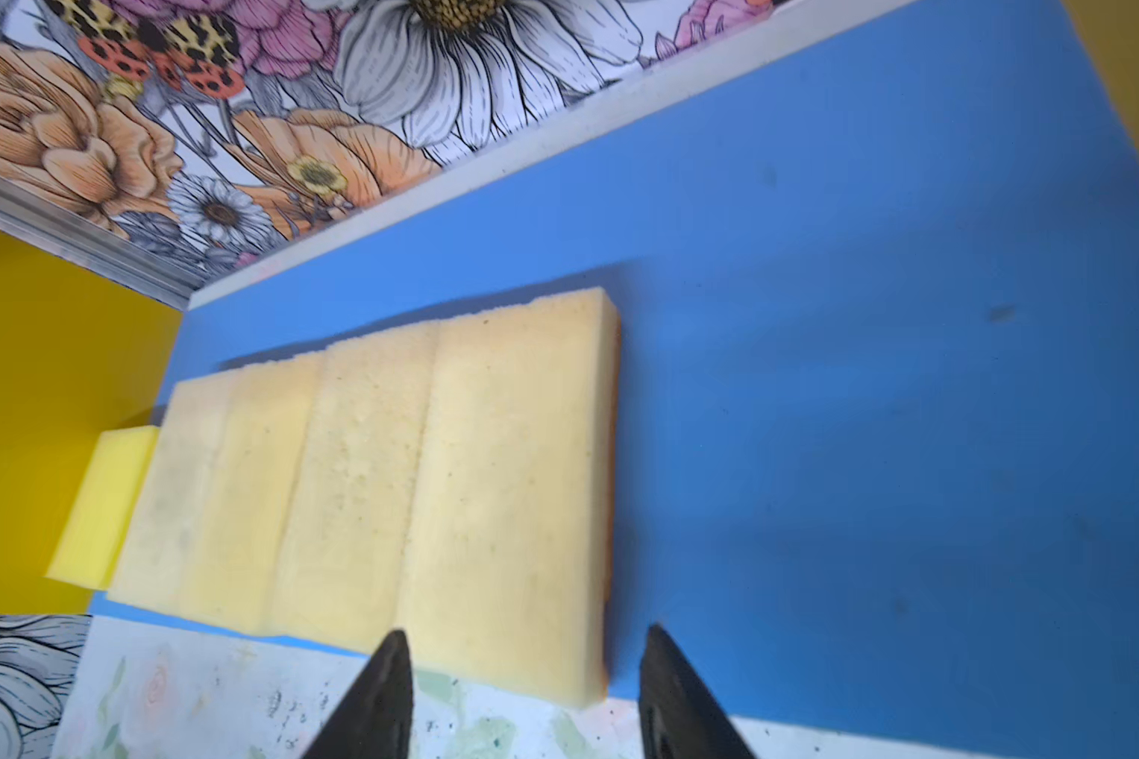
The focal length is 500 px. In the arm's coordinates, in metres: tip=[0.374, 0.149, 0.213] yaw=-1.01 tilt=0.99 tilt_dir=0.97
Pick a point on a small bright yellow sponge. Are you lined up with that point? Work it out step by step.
Small bright yellow sponge: at (83, 562)
Where the gripper would land if lowered straight down: (633, 637)
Gap right in the picture: about -0.311 m
Gap up in the picture: about 0.029 m
Picture right, in the arm's axes = (cos(yaw), sin(yaw)) = (cos(-1.01), sin(-1.01)) = (0.532, -0.847)
Picture up, in the arm's axes = (-sin(yaw), cos(yaw)) = (0.847, 0.532)
Move = gap right * picture right + gap up * picture up = -0.311 * (0.532, -0.847) + 0.029 * (0.847, 0.532) = (-0.141, 0.279) m
Goal = tip + move = (0.374, 0.149) + (-0.141, 0.279) = (0.233, 0.428) m
Distance to move = sqrt((-0.141)^2 + 0.279^2) = 0.313 m
Lined up (within 0.02 m)? 0.313 >= 0.02, so no
